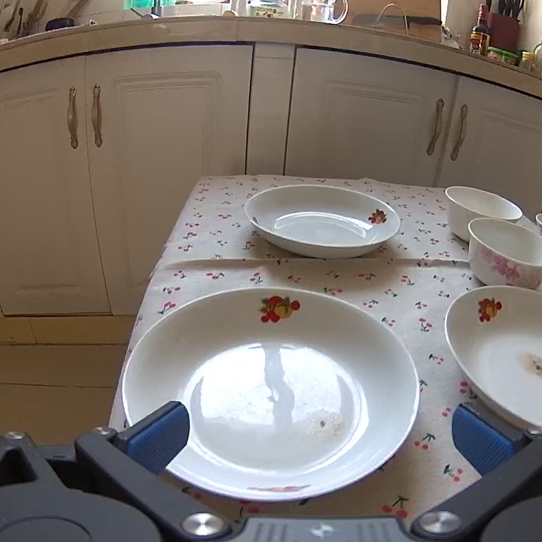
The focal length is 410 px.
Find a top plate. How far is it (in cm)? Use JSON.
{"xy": [309, 221], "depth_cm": 50.1}
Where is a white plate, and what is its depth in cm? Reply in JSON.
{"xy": [300, 392], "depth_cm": 26.3}
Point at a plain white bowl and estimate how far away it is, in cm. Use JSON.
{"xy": [514, 245], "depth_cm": 43.9}
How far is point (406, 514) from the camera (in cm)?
19.8
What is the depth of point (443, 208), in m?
0.612
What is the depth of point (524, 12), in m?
0.998
